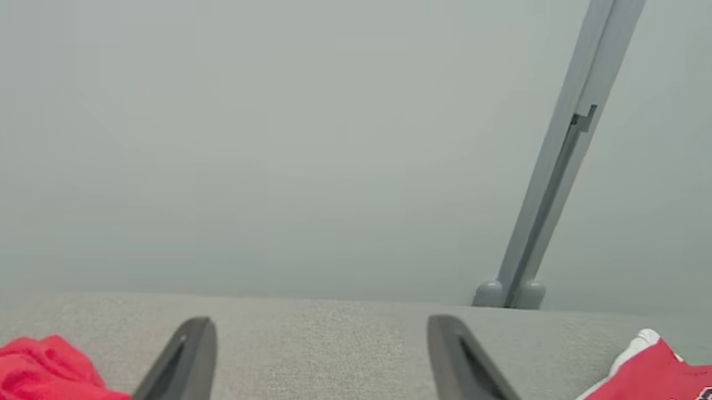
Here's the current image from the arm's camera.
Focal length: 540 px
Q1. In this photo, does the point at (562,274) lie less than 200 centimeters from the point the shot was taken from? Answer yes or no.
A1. yes

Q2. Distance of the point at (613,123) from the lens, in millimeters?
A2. 712 millimeters

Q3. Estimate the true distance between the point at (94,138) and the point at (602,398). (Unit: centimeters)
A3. 57.5 centimeters

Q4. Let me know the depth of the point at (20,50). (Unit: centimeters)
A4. 56.6 centimeters

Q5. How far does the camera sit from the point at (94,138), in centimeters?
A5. 61.7 centimeters

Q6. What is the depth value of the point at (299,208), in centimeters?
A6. 69.2 centimeters

